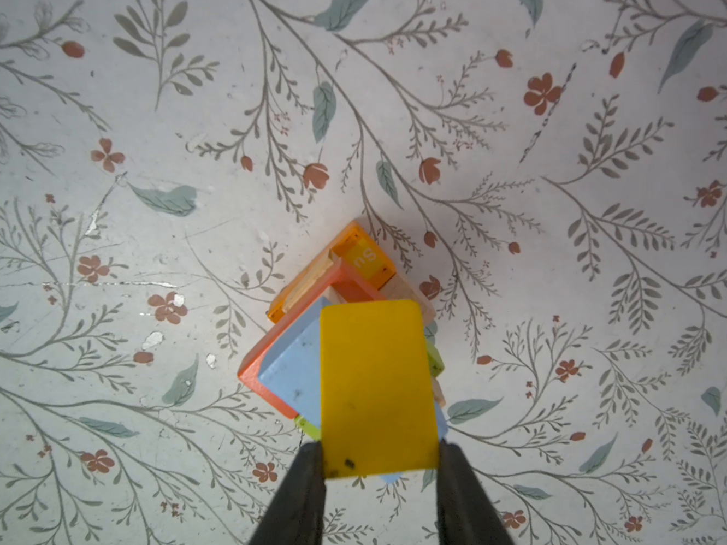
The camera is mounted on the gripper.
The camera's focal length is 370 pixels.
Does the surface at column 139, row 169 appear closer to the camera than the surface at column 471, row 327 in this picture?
Yes.
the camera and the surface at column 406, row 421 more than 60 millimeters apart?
Yes.
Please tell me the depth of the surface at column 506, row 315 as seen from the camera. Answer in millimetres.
~196 millimeters.
